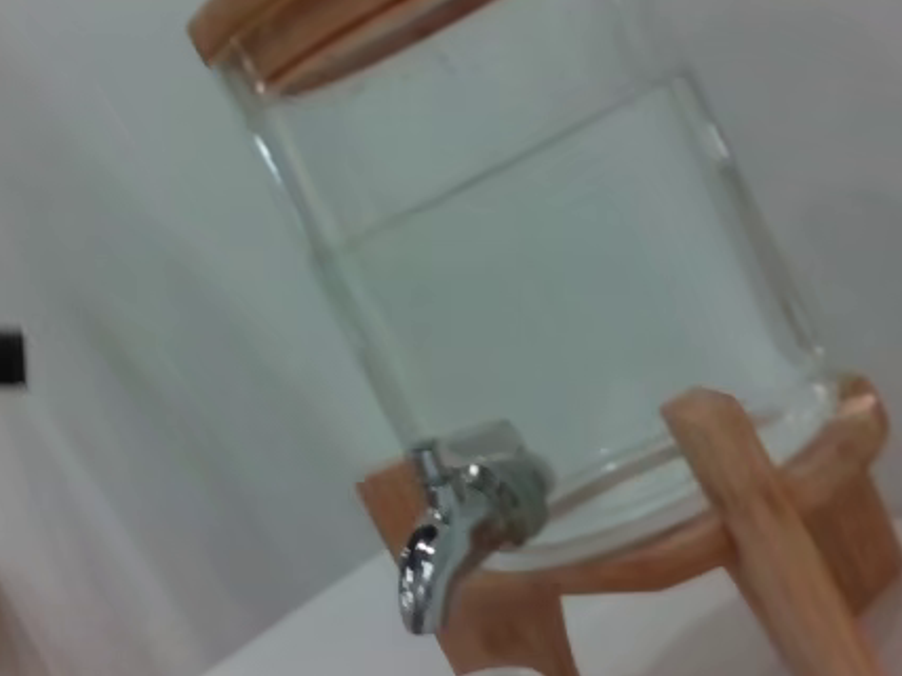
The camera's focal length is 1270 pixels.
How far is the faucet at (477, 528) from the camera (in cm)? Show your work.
Actual size ≈ 3.9 cm
Edges: (417, 523), (532, 534)
Size in pixels = √((532 - 417)² + (534 - 523)²) = 116 px
Distance = focal length · actual size / size in pixels = 1270 · 3.9 / 116 = 42.7 cm
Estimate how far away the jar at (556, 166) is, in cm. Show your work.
Actual size ≈ 13.8 cm
Edges: (319, 274), (703, 100)
Size in pixels = √((703 - 319)² + (274 - 100)²) = 422 px
Distance = focal length · actual size / size in pixels = 1270 · 13.8 / 422 = 41.5 cm
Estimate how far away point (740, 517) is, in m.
0.384
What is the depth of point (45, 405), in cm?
128.2
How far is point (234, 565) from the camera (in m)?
1.131
